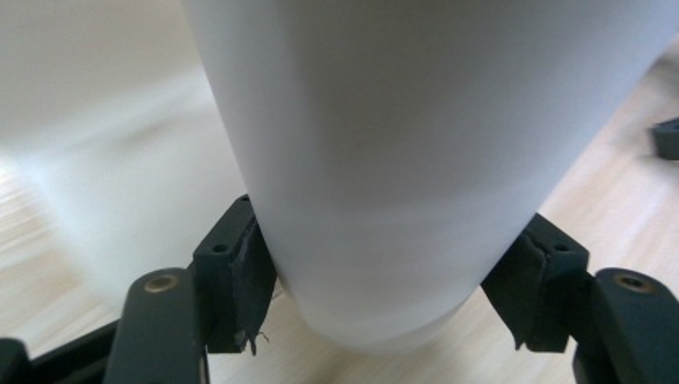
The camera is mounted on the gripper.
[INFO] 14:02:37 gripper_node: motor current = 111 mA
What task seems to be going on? Gripping a cup-like object
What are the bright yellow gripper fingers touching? The gripper fingers are black, not yellow, and they are touching a pale, tapered object.
What depth would a depth sensor at the camera report for the cup at (386, 135)? The cup at (386, 135) is at a depth of 0.04 m.
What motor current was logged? 111 mA
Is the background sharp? No, the background looks blurry.
